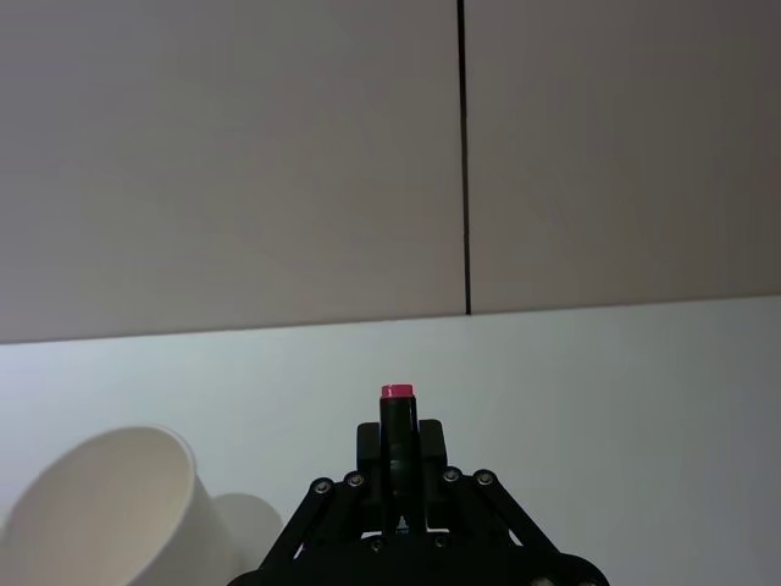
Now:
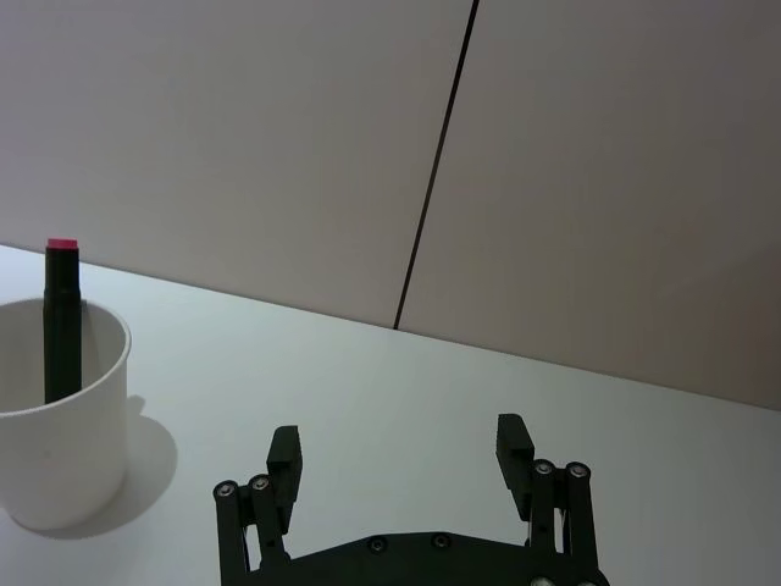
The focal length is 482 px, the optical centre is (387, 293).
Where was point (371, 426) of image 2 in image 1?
[472, 446]
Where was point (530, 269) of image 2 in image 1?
[610, 209]
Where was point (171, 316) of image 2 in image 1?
[228, 372]
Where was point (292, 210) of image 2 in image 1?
[313, 225]
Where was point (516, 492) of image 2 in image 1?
on the gripper
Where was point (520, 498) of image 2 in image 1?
on the gripper
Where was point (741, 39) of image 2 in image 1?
out of view
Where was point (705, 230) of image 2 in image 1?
out of view
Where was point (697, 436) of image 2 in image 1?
out of view
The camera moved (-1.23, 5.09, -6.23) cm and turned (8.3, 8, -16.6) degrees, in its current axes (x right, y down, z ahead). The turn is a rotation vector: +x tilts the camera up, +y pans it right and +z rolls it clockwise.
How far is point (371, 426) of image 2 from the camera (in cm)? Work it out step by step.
In image 1: (472, 446)
Lens distortion: small
With the camera's turn undone = (472, 446) rotated by (-8.3, -8, 16.6) degrees = (348, 534)
Shift in y = 534 - 426 = 108 px
Pixels from centre = 534 - 293 = 241 px
Depth = (focal length × move down - pixels from centre × move ahead) / shift = (482 × 5.09 - 241 × (-6.23)) / 108 = (2453.38 - (-1501.43)) / 108 = 3954.81 / 108 = 36.6 cm
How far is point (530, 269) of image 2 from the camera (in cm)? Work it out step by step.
In image 1: (610, 209)
Lens distortion: small
With the camera's turn undone = (610, 209) rotated by (-8.3, -8, 16.6) degrees = (536, 335)
Shift in y = 335 - 269 = 66 px
Pixels from centre = 335 - 293 = 42 px
Depth = (focal length × move down - pixels from centre × move ahead) / shift = (482 × 5.09 - 42 × (-6.23)) / 66 = (2453.38 - (-261.66)) / 66 = 2715.04 / 66 = 41.1 cm
